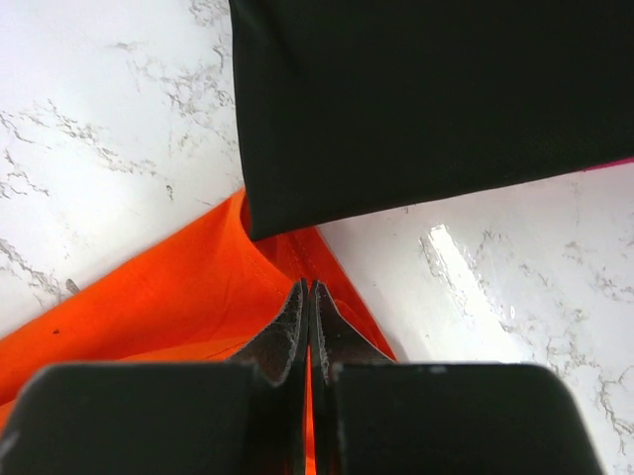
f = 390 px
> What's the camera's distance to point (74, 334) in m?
0.241 m.
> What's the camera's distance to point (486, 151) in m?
0.140 m.
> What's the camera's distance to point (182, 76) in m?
0.214 m.
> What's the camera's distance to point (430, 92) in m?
0.140 m.
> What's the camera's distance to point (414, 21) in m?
0.138 m.
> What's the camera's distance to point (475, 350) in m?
0.200 m.
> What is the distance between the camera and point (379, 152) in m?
0.147 m.
